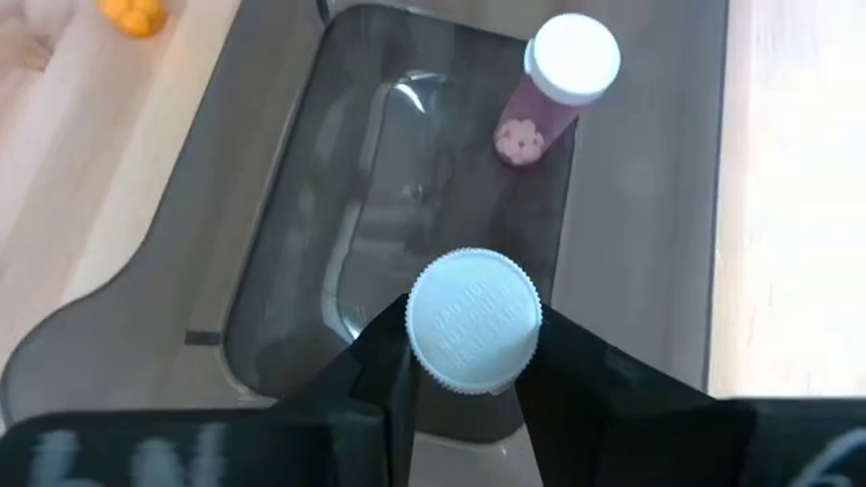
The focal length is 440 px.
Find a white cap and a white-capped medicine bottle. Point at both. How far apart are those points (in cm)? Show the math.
White cap: pixel (472, 292), depth ≈ 8.8 cm
White-capped medicine bottle: pixel (472, 321), depth ≈ 8.6 cm
Difference across the image ≈ 0.5 cm
Depth difference = 8.8 - 8.6 = 0.2 cm
Total distance = sqrt(difference across the image^2 + depth difference^2) = sqrt(0.5^2 + 0.2^2) = 0.5 cm
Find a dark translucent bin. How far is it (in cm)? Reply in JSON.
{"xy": [405, 176], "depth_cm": 18.5}
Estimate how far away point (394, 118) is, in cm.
19.2
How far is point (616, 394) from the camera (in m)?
0.061
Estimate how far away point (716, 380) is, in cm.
17.6
